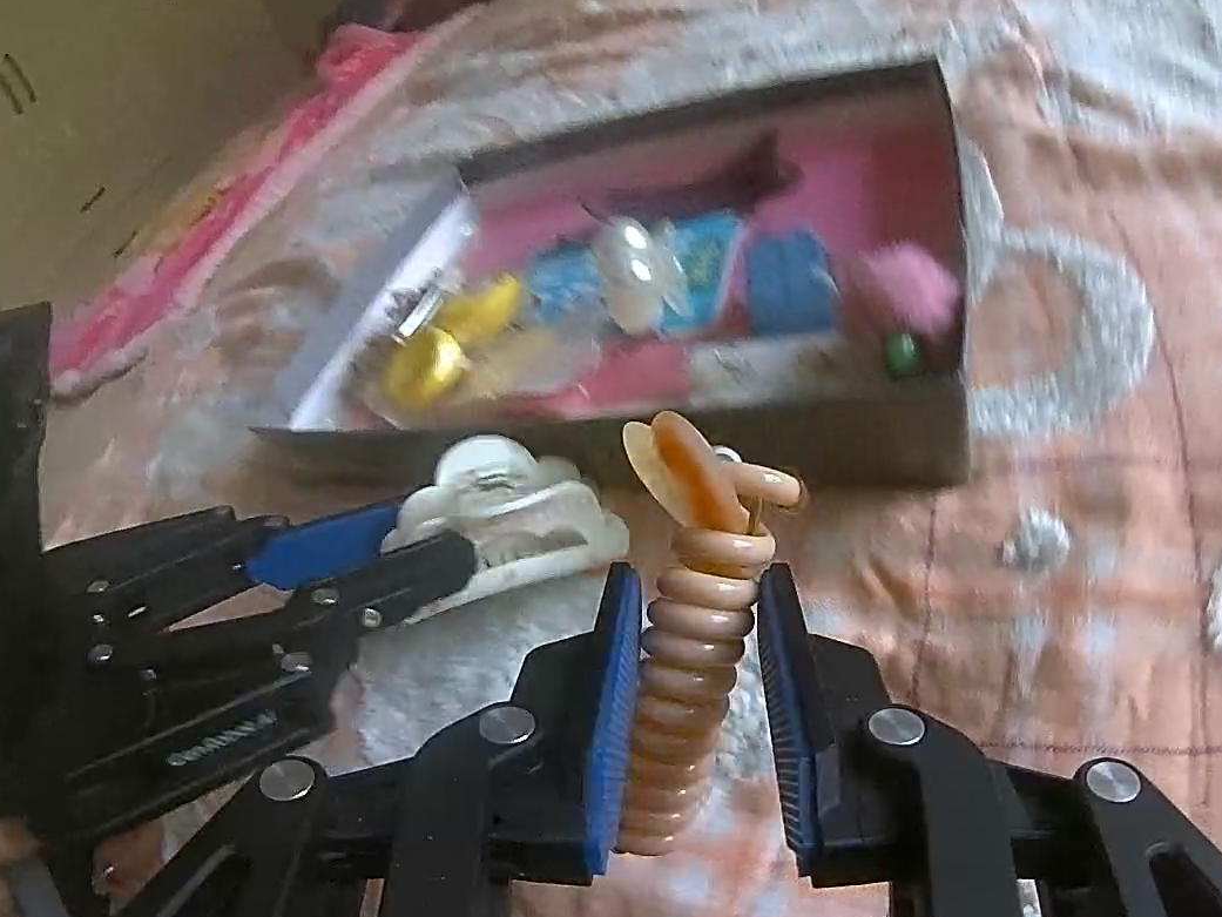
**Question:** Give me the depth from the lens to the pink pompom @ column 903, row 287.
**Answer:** I'd estimate 7.6 inches.

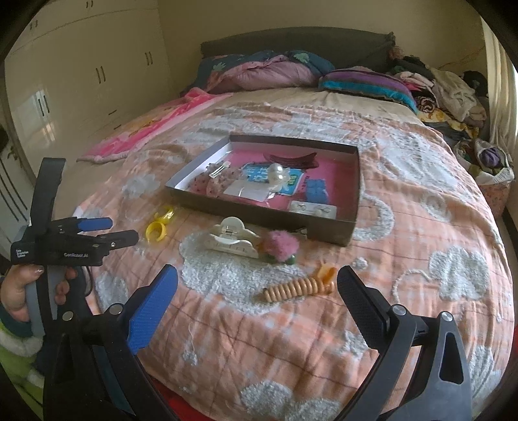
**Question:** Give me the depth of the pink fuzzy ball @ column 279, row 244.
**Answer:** I'd estimate 8.7 inches.

